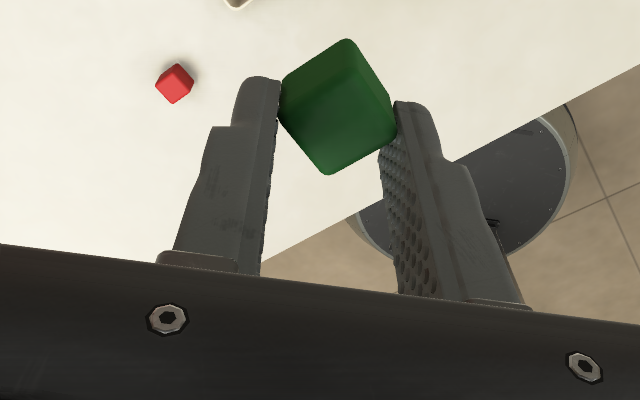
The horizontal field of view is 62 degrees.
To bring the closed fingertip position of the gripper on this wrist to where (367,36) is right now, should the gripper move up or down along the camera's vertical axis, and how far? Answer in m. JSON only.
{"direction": "up", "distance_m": 0.122}

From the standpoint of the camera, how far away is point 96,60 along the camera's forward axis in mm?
480

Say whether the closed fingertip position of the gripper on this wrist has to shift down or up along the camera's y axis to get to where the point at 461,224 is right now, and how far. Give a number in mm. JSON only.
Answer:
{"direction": "down", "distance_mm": 27}

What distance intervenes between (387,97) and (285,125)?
3.1 centimetres

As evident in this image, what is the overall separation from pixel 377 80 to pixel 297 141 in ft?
0.095

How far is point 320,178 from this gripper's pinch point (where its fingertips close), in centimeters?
40.9

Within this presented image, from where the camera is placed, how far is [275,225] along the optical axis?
600 mm

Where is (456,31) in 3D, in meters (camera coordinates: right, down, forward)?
(0.120, -0.148, 0.465)

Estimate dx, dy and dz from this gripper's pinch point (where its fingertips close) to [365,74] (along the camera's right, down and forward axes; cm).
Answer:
(0.8, -0.9, -1.9)

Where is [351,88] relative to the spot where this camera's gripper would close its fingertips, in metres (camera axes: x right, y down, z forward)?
(0.004, -0.004, -0.025)

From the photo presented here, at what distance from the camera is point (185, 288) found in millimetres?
63

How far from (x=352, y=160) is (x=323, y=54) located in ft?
0.096

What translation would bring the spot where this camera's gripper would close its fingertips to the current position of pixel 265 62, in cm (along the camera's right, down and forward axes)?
(-5.3, -10.3, 33.1)

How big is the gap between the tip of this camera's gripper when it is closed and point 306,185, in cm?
41.5

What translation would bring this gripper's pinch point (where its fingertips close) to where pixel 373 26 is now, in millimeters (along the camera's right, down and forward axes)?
(43, -129, 311)

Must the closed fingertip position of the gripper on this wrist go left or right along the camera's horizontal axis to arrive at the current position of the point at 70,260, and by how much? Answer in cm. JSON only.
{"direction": "left", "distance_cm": 3.3}

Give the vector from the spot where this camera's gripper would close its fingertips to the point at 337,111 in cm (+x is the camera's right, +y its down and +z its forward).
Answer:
(0.1, 0.1, -2.1)

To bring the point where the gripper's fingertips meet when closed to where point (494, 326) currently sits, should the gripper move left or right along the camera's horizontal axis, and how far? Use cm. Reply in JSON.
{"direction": "right", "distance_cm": 1.9}

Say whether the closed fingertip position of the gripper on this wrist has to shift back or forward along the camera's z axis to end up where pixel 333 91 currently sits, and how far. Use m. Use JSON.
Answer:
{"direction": "back", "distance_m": 0.024}

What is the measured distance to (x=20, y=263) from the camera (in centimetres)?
6.2
